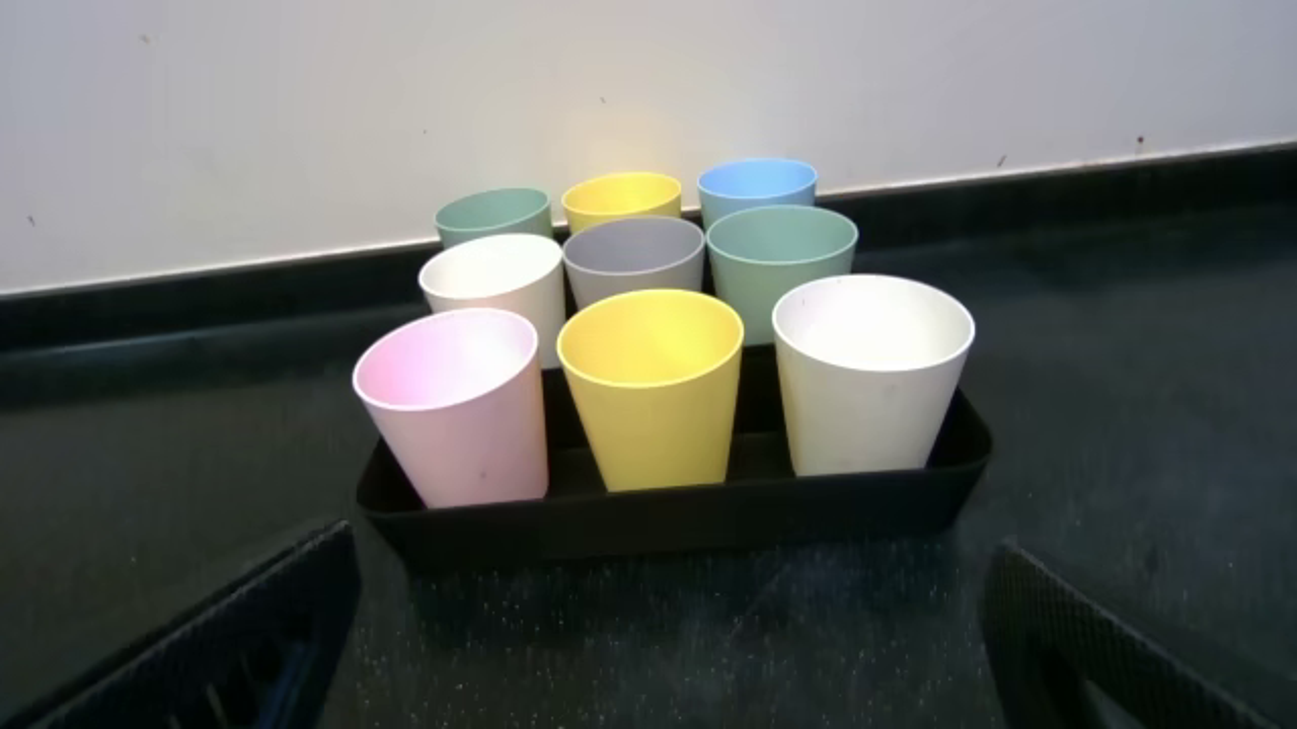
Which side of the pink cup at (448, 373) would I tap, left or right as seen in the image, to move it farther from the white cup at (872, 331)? right
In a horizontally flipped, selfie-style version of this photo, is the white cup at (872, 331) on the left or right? left
